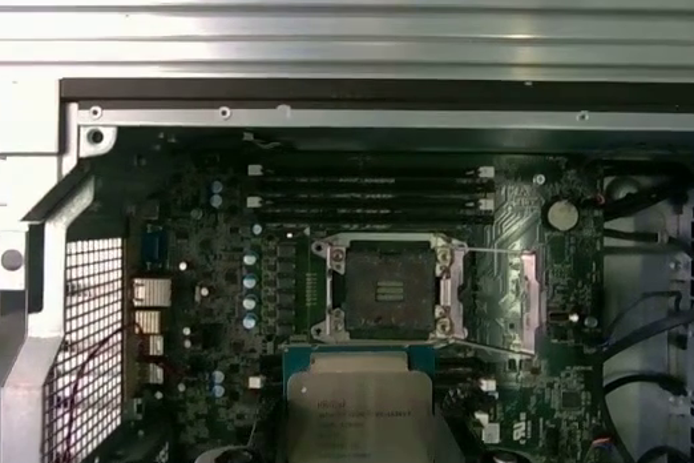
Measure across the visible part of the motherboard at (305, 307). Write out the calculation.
Real size ≈ 30.0 cm
Edges: (133, 301), (598, 318)
Size in the image = √((598 - 133)² + (318 - 301)²) = 465 px
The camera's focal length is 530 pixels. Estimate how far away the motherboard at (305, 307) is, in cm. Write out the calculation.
Depth = focal length · real size / size in the image = 530 · 30.0 / 465 = 34.2 cm
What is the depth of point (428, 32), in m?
0.371
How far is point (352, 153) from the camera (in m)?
0.349
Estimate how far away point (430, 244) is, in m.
0.348
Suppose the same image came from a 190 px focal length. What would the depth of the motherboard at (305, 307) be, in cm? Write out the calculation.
Depth = focal length · real size / size in the image = 190 · 30.0 / 465 = 12.3 cm
